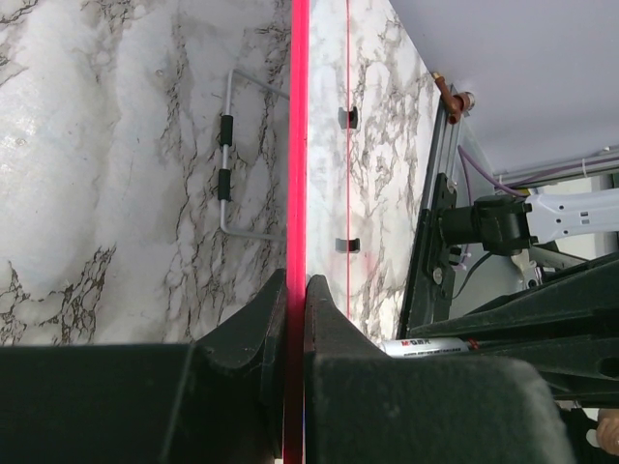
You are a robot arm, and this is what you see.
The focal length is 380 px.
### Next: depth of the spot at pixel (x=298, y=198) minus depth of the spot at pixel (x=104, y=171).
Approximately -13.2 cm

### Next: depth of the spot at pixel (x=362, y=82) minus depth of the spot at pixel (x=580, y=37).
Approximately -9.7 cm

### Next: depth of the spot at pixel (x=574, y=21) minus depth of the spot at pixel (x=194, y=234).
Approximately 29.2 cm

